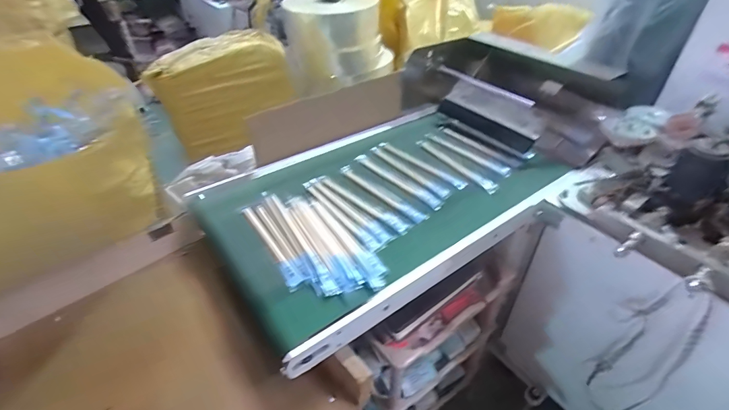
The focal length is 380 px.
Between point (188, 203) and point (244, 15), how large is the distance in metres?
1.767

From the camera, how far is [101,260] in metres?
0.690

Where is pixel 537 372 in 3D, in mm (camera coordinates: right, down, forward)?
(421, 408, 925)

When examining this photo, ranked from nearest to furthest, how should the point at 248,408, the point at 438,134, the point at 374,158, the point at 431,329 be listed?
1. the point at 248,408
2. the point at 431,329
3. the point at 374,158
4. the point at 438,134

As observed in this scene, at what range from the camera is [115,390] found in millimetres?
556

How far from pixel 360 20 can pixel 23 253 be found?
1337mm

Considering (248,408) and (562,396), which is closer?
(248,408)

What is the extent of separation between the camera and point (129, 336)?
0.633 meters

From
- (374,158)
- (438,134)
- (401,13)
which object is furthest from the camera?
(401,13)

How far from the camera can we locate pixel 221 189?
744 mm

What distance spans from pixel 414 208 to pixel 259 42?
894 millimetres

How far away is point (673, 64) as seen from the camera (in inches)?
31.80

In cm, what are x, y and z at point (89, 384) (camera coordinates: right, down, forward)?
(-40.6, 26.4, 56.0)

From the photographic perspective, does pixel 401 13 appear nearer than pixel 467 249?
No

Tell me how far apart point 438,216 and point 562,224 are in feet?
0.807

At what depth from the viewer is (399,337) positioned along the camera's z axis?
0.637m

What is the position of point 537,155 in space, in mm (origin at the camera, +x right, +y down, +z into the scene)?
(380, -109, 833)

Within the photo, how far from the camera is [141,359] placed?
60.0 cm

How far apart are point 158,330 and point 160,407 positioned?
14.1 cm

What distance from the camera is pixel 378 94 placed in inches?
40.51

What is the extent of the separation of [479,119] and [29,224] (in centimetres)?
84.5

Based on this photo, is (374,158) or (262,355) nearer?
(262,355)

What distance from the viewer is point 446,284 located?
2.136 ft
